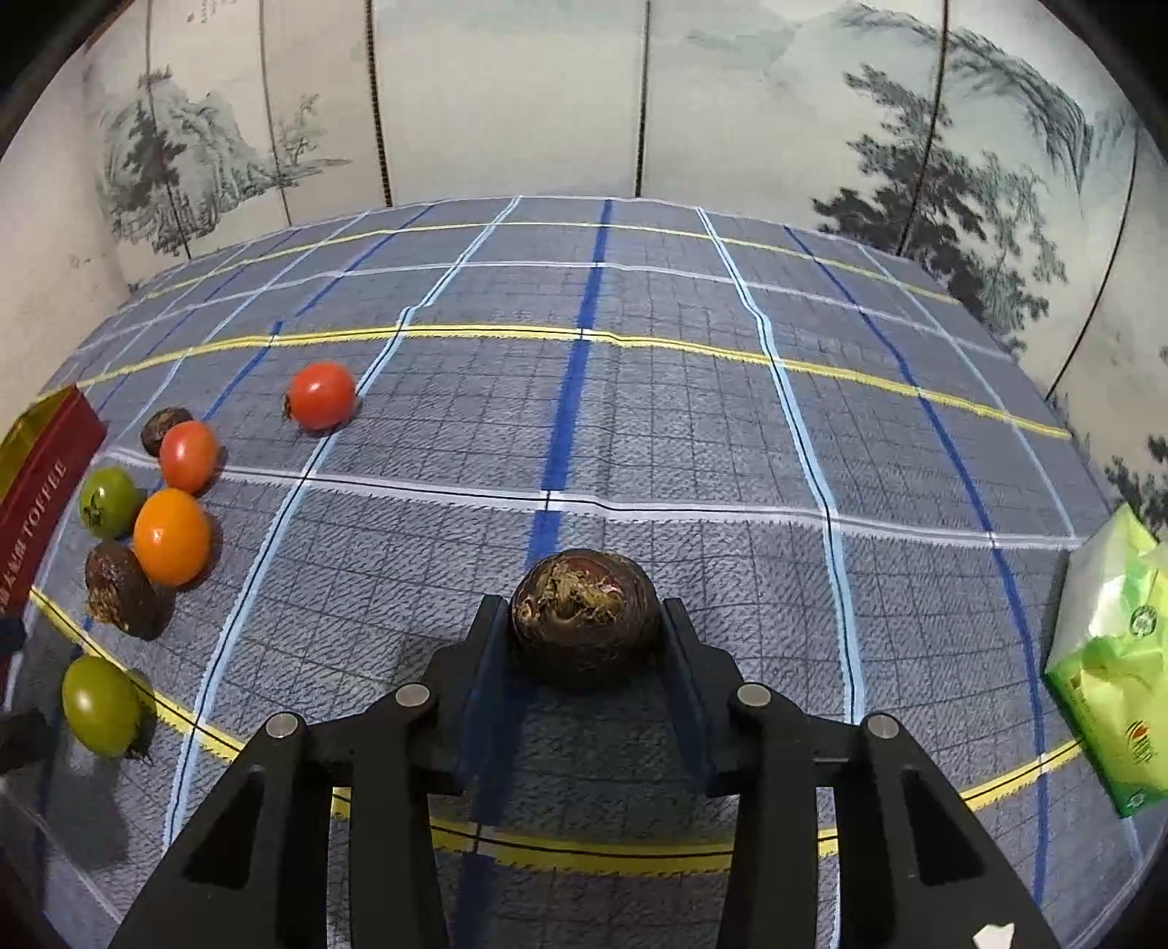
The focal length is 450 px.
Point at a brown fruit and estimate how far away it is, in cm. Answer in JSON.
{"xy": [584, 617], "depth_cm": 10.1}
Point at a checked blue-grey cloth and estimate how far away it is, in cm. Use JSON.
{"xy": [655, 437], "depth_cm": 17.5}
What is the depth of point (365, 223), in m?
0.411
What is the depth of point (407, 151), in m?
0.623
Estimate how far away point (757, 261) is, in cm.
31.8
